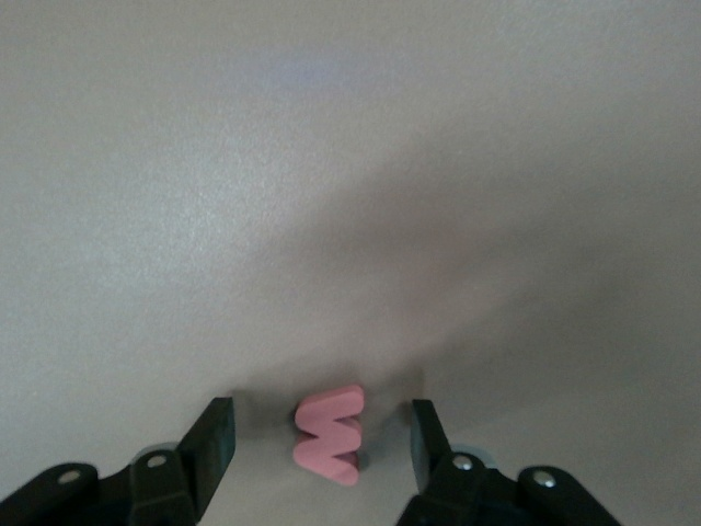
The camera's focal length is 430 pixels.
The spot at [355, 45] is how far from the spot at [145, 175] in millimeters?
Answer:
87 mm
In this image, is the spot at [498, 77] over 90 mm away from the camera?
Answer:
yes
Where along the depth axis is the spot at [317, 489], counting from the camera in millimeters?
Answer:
163 mm
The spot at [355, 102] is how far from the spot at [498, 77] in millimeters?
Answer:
49 mm
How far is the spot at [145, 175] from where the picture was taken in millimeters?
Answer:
151 mm
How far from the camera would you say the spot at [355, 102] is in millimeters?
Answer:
146 mm
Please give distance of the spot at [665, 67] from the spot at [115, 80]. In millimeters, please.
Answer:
188 mm
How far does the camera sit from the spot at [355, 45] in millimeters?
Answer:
143 mm
